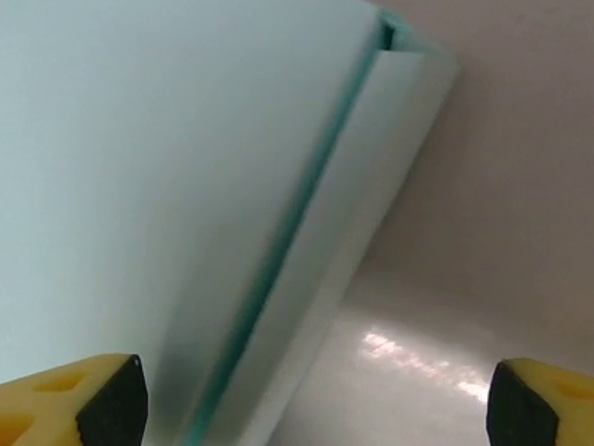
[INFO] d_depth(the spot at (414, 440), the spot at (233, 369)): 2.6 cm
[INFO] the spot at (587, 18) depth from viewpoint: 10.0 cm
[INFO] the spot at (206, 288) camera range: 10.1 cm
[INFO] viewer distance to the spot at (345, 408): 13.6 cm
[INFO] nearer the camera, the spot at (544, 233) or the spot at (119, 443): The spot at (119, 443)
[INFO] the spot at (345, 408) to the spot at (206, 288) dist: 5.4 cm
